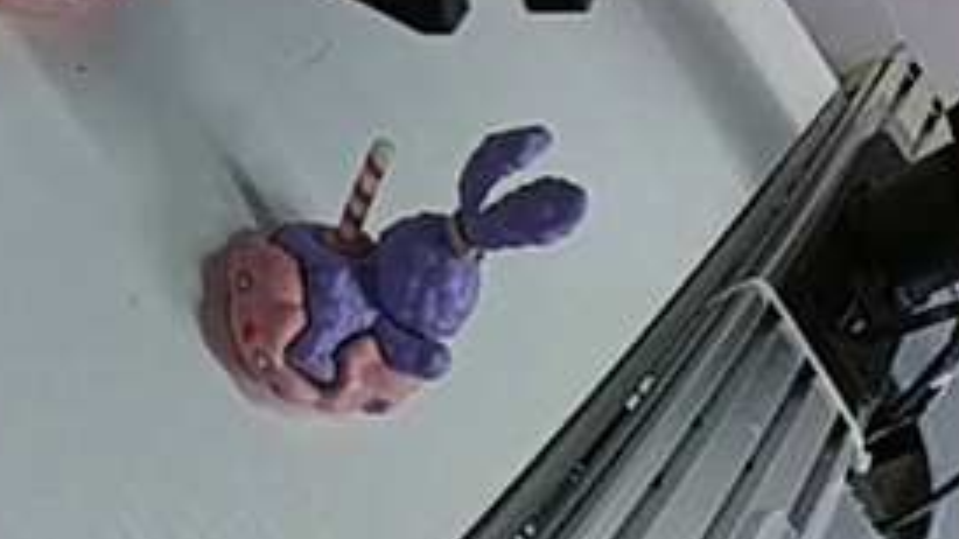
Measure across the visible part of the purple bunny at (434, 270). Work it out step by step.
Actual span: about 7.9 cm
Endpoints: (308, 326), (587, 203)
Apparent span = sqrt((587 - 308)^2 + (326 - 203)^2) = 305 px
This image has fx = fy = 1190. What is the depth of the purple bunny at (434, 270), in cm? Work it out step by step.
Distance = focal length * actual span / apparent span = 1190 * 7.9 / 305 = 30.8 cm
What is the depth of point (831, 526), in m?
0.43
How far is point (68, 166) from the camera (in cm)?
31.5
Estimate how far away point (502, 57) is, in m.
0.46
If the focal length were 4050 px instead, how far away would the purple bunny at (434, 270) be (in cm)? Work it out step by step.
Distance = focal length * actual span / apparent span = 4050 * 7.9 / 305 = 104.9 cm
